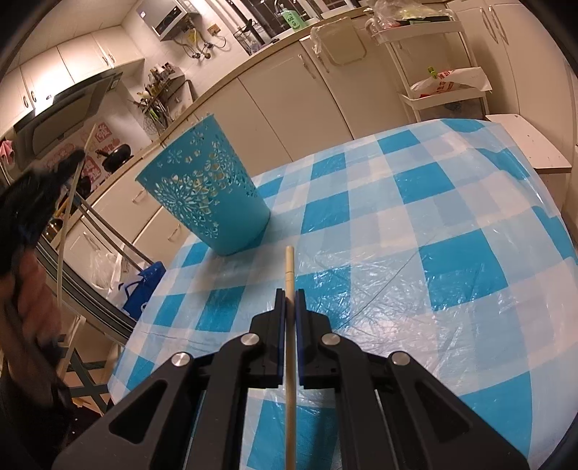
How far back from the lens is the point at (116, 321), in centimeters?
49.2 cm
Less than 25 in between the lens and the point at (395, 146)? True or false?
true
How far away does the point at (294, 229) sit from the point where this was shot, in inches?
10.3 in
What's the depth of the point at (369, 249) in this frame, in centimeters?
18.3 cm
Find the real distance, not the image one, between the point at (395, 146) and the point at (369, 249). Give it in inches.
7.4 in
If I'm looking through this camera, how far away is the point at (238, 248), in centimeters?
29.3 cm
